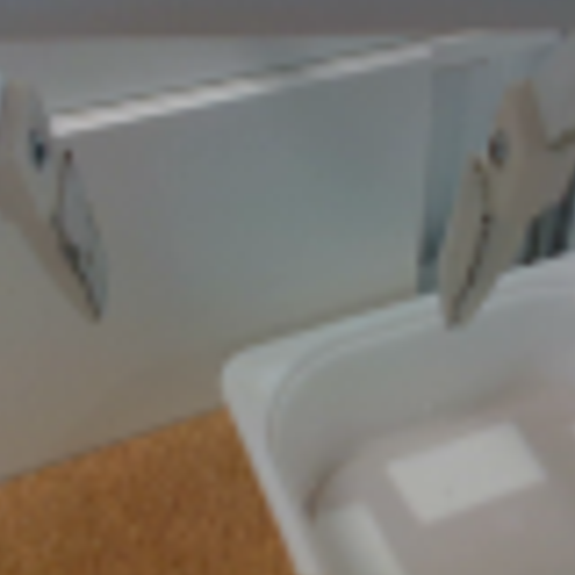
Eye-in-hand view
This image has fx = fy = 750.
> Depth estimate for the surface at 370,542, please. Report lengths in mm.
479 millimeters.
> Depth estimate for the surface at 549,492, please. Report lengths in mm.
501 millimeters.
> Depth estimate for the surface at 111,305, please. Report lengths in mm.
481 millimeters.
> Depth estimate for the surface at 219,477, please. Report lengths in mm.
530 millimeters.
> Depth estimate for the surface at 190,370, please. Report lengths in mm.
537 millimeters.
